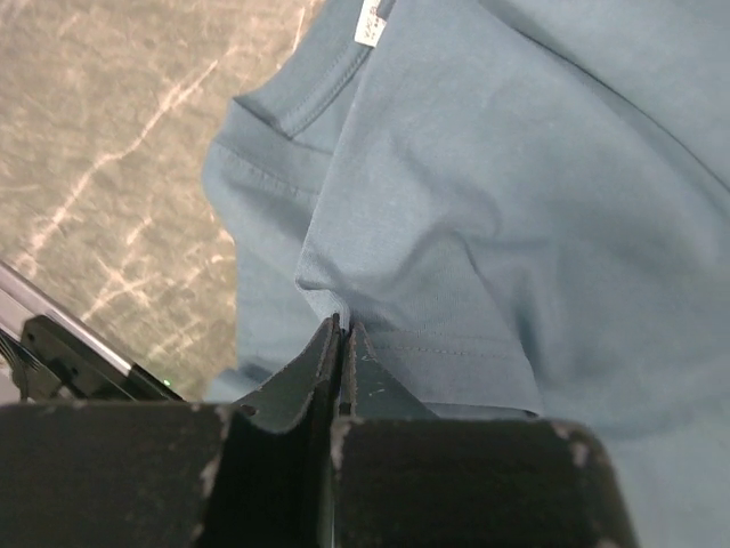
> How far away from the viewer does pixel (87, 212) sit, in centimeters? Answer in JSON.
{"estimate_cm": 27.6}
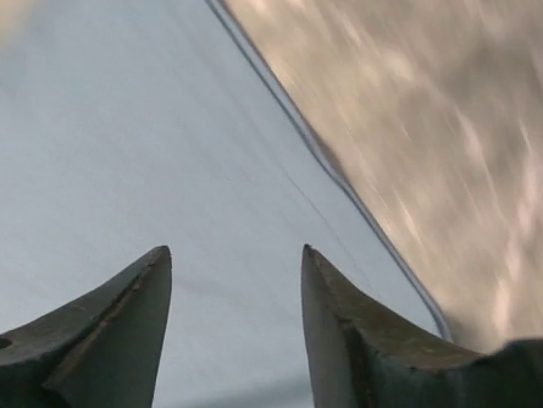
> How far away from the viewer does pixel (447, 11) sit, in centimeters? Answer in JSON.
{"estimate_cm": 19.0}
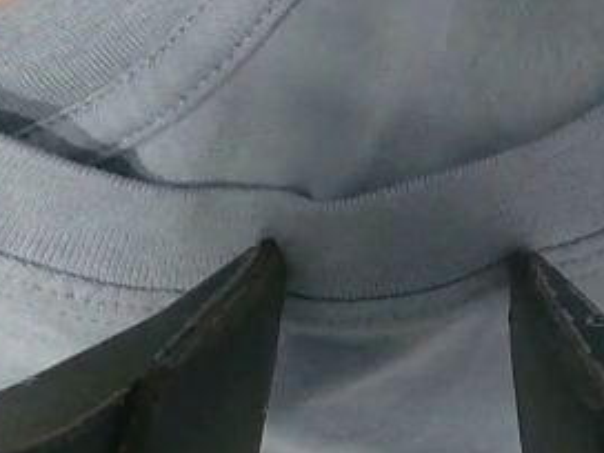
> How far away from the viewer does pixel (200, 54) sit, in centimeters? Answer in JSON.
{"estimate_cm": 13.5}
